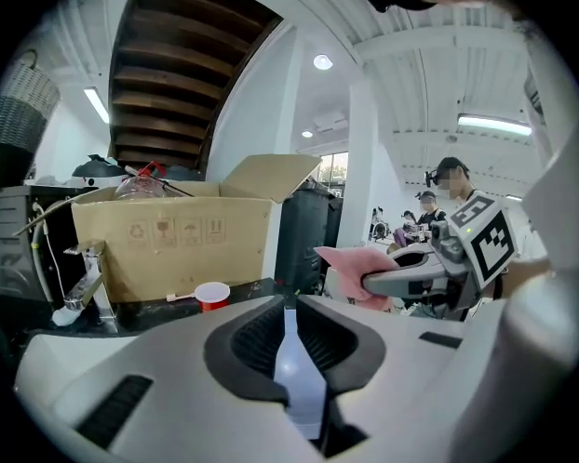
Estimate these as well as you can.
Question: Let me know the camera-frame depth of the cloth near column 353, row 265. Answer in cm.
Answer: roughly 17.6 cm

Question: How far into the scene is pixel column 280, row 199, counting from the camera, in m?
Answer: roughly 0.441 m

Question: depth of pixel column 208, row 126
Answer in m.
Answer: roughly 1.336 m

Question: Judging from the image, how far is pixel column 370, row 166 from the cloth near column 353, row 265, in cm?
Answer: roughly 123.7 cm

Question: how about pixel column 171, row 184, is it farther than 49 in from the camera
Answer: nope

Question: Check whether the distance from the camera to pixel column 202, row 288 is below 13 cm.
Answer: nope

